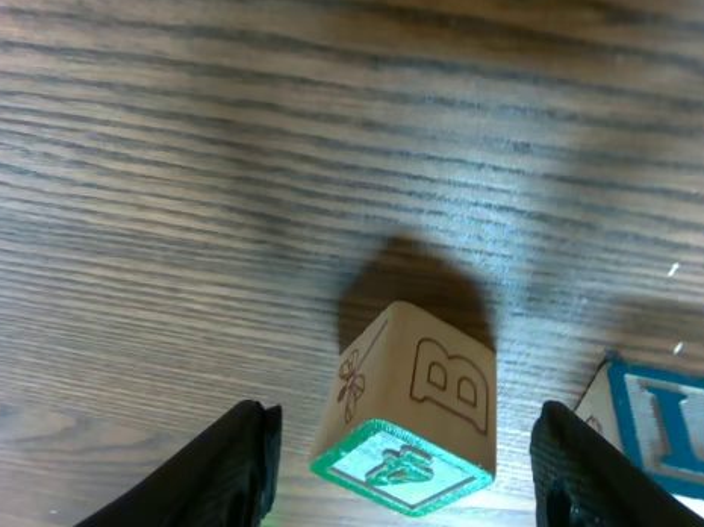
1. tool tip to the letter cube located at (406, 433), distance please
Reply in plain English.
roughly 0.8cm
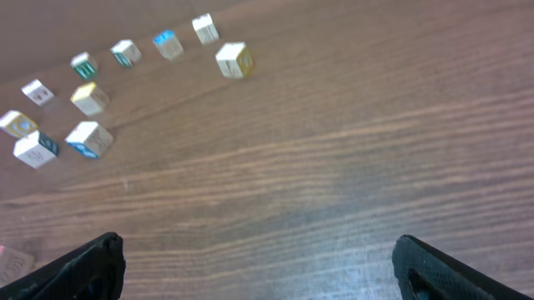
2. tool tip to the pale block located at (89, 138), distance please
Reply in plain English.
roughly 29.3cm
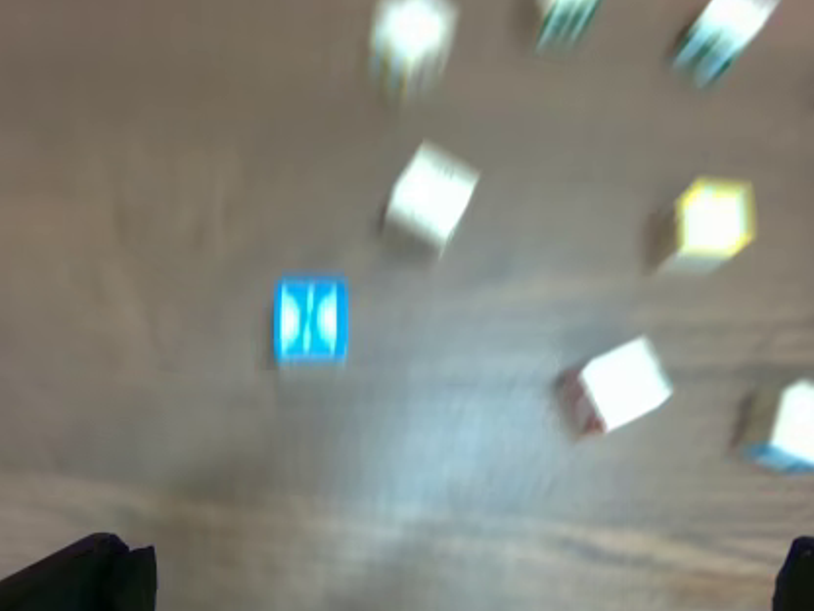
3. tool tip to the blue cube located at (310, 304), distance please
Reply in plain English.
roughly 19.6cm
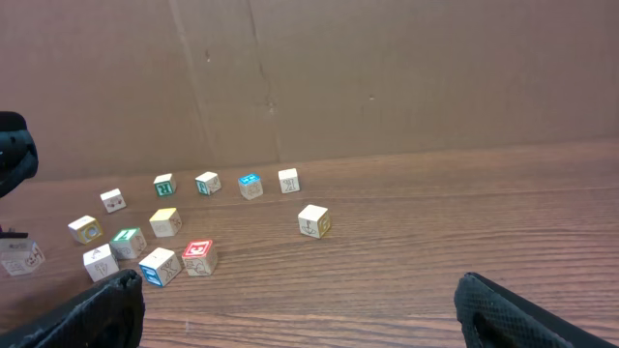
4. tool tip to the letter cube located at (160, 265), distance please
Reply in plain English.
roughly 32.3cm
